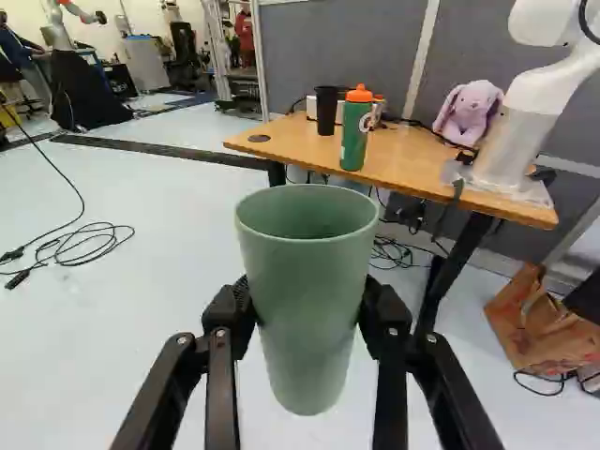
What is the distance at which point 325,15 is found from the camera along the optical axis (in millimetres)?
993

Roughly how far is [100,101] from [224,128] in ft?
6.589

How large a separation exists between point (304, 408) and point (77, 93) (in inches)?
190.52

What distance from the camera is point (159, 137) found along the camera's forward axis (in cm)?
301.5

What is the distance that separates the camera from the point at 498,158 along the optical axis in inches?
21.73

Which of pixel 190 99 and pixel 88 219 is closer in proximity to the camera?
pixel 88 219

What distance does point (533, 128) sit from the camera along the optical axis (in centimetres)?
48.4

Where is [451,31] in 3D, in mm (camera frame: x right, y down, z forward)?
(541, -770, 822)

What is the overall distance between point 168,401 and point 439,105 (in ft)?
4.120

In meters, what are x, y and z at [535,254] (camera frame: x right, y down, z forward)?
(1.172, 0.104, 1.129)

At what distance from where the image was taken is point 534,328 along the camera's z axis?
83.8cm

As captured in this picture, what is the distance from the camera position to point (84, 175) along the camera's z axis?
217.6 cm

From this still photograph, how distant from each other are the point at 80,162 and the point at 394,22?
3.262 metres

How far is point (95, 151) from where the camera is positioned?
2659mm

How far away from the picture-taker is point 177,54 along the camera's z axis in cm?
501.2

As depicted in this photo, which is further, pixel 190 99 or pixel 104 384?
pixel 190 99

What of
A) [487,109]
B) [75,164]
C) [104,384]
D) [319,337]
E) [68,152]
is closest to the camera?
[319,337]

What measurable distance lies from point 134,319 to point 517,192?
59.78 inches

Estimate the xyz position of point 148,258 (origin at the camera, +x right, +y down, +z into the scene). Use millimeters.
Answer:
(-964, 144, 1333)

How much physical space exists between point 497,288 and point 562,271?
0.293 meters

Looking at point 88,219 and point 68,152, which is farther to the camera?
point 68,152

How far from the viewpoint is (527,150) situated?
0.516 m

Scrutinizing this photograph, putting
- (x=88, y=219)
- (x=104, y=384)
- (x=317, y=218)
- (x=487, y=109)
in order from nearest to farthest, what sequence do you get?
(x=317, y=218), (x=487, y=109), (x=104, y=384), (x=88, y=219)
